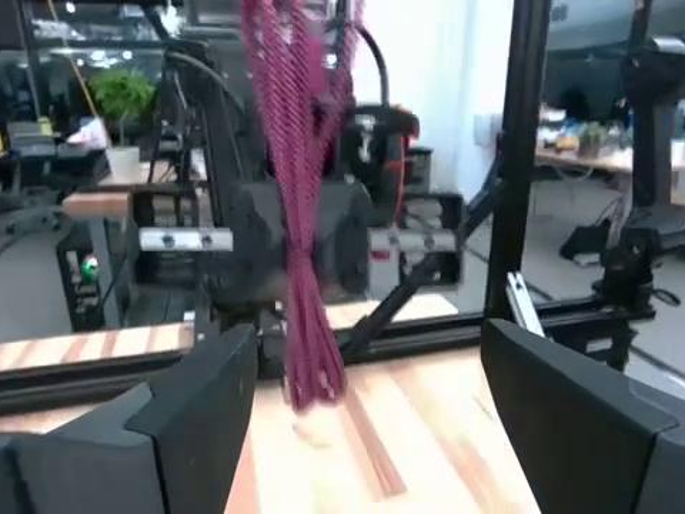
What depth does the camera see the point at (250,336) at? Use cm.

9.7 cm

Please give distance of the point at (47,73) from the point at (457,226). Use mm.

4414 mm

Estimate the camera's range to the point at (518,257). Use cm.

63.6 cm

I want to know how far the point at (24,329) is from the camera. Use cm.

235.1 cm

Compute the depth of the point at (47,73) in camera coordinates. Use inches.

143.4 in

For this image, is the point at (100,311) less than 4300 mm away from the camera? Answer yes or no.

yes

